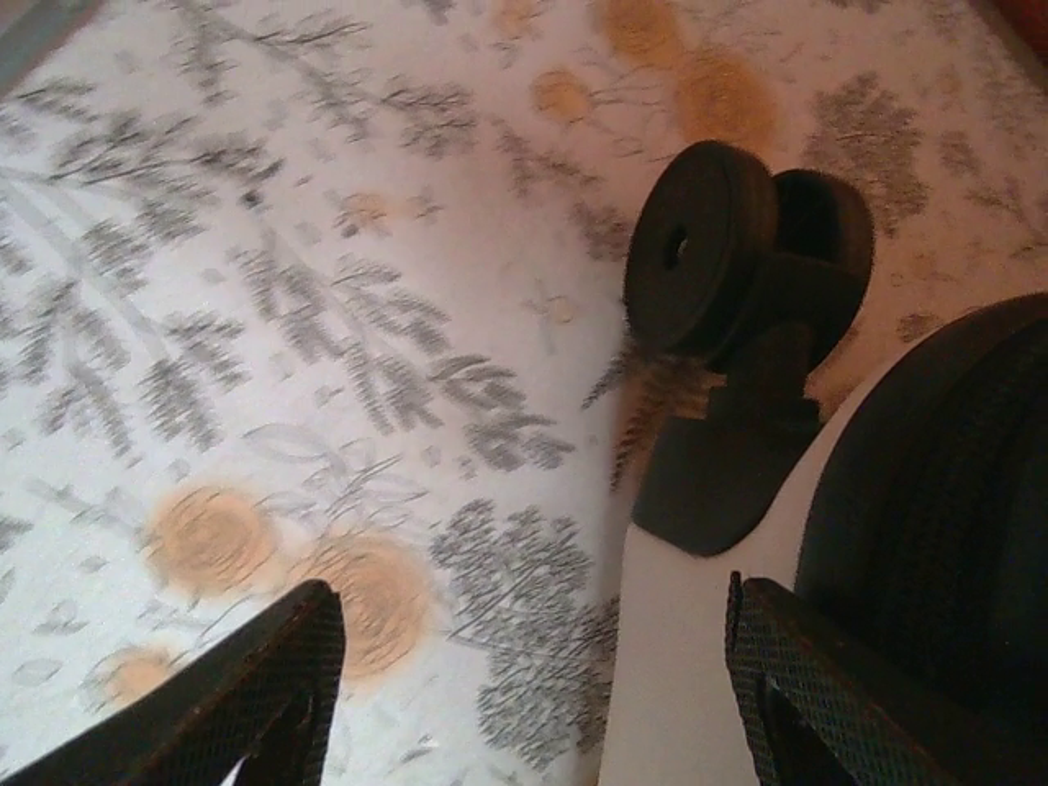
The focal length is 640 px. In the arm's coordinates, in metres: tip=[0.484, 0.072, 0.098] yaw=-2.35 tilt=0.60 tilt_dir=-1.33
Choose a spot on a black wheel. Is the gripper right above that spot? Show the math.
Black wheel: pixel (704, 246)
Going straight down, the gripper lands at: (429, 522)
Offset right in the image ≈ 0.052 m
Offset up in the image ≈ 0.067 m
Image right, in the arm's axes = (cos(yaw), sin(yaw)) = (cos(-2.35), sin(-2.35)) = (-0.703, -0.711)
Image up, in the arm's axes = (-sin(yaw), cos(yaw)) = (0.711, -0.703)
Move = offset right * image right + offset up * image up = 0.052 * (-0.703, -0.711) + 0.067 * (0.711, -0.703) = (0.011, -0.084) m
Goal = tip + move = (0.484, 0.072) + (0.011, -0.084) = (0.495, -0.012) m
Distance to move = sqrt(0.011^2 + (-0.084)^2) = 0.085 m
Lined up (within 0.02 m)? 0.085 >= 0.02, so no
